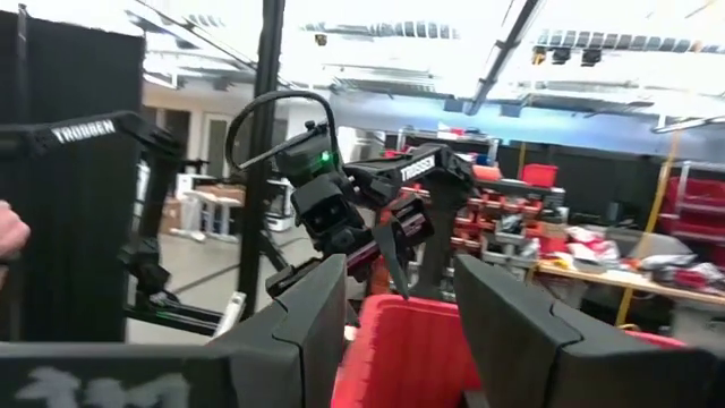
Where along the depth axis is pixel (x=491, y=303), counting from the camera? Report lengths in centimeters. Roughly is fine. 8 cm
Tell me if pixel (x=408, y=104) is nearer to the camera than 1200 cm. yep
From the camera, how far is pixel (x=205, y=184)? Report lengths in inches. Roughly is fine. 197 in
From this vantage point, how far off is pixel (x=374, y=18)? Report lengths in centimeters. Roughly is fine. 355 cm
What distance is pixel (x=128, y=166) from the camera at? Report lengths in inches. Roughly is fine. 70 in
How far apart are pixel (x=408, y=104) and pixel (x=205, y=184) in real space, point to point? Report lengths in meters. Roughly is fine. 3.00 m
